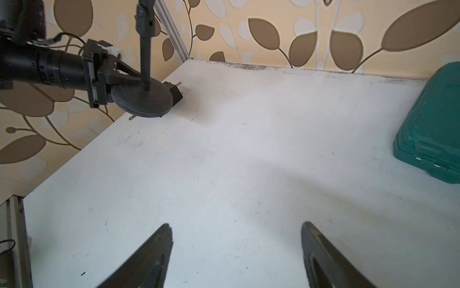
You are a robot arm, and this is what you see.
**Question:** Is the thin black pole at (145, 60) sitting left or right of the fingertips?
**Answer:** left

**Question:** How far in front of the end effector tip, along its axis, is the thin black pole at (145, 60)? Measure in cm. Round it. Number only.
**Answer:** 26

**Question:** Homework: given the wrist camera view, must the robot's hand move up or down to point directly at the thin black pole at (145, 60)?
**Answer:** up

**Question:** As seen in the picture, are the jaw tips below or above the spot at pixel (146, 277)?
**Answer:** above

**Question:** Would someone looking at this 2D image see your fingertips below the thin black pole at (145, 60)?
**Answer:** yes

